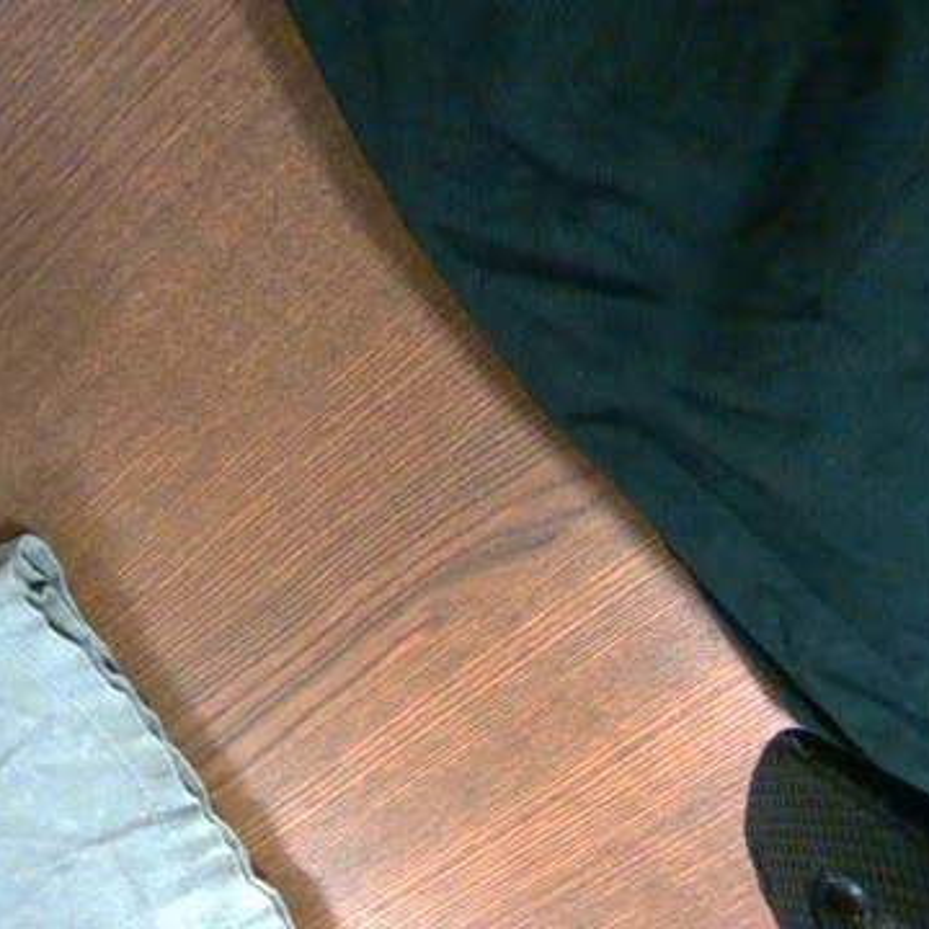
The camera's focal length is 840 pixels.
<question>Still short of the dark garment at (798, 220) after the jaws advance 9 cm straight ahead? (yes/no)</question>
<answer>Yes.</answer>
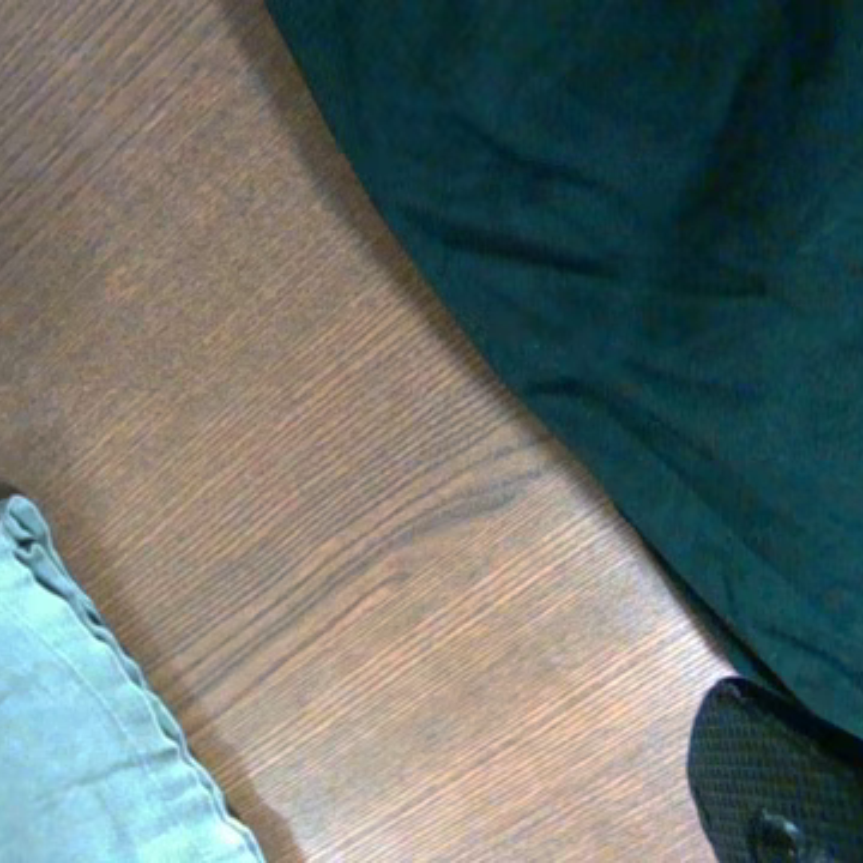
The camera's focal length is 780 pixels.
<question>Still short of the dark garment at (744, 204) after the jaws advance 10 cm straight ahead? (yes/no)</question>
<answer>Yes.</answer>
